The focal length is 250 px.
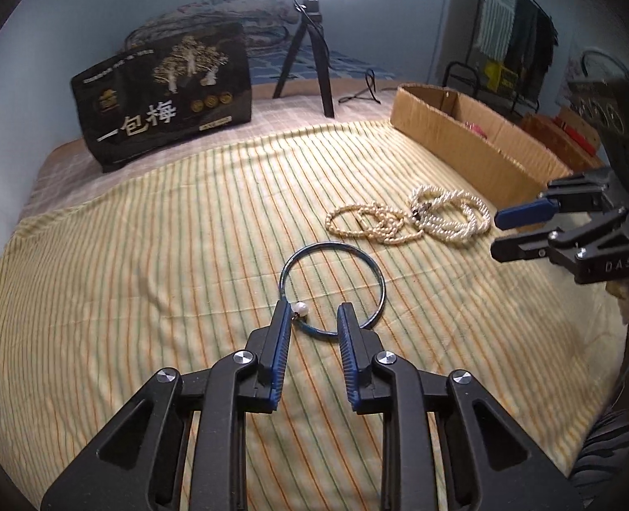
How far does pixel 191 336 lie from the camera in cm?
13.6

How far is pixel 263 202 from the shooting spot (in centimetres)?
21.0

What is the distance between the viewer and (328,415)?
0.117 meters

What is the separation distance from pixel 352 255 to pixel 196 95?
277 millimetres

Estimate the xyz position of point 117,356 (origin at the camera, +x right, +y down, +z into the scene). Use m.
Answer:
(-0.127, 0.067, 0.118)

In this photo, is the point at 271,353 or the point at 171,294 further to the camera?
the point at 171,294

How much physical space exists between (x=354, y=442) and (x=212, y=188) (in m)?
0.226

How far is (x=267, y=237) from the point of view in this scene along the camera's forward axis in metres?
0.186

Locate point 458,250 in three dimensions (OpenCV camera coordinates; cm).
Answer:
(12.1, -0.3, 18.9)

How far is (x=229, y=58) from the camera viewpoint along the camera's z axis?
0.238 metres

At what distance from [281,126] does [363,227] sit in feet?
0.664

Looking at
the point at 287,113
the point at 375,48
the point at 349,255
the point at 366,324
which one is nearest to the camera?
the point at 366,324

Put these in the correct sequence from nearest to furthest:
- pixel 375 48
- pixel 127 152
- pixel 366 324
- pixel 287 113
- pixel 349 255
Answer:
pixel 366 324, pixel 349 255, pixel 127 152, pixel 287 113, pixel 375 48

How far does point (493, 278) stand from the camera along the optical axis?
0.570 feet

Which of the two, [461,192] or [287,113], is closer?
[461,192]

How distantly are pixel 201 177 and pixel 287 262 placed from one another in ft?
0.432

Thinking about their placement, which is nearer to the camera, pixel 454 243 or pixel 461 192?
pixel 454 243

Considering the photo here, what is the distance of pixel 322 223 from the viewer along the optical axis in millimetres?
198

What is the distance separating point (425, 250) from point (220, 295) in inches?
6.05

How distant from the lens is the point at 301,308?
15.2cm

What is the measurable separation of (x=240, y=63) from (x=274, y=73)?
0.426m

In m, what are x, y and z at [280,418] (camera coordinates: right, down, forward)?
(-0.018, 0.087, 0.115)

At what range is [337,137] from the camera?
28.4 cm
